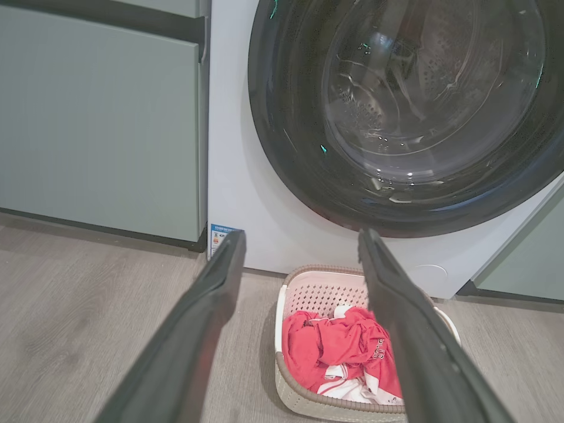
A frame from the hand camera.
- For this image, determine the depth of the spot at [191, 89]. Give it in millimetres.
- about 427 mm
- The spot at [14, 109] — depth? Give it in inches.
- about 19.0 in
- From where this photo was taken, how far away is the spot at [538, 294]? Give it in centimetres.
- about 67.5 cm
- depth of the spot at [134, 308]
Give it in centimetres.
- about 63.2 cm
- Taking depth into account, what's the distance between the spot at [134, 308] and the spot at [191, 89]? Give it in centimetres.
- about 46.7 cm
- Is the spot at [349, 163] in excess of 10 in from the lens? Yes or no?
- yes
